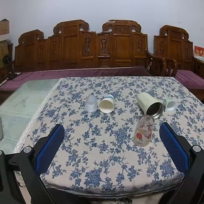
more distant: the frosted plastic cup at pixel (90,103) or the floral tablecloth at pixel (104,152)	The frosted plastic cup
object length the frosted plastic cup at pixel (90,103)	8.8 cm
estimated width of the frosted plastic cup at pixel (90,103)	5.6 cm
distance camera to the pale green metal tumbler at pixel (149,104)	47.1 cm
